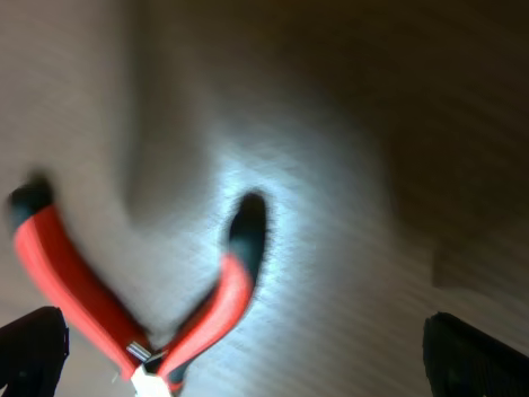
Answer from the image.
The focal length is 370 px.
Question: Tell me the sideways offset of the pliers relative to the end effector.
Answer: left 35 mm

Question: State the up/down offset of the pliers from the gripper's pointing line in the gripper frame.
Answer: down 46 mm

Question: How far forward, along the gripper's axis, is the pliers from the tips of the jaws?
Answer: approximately 27 mm

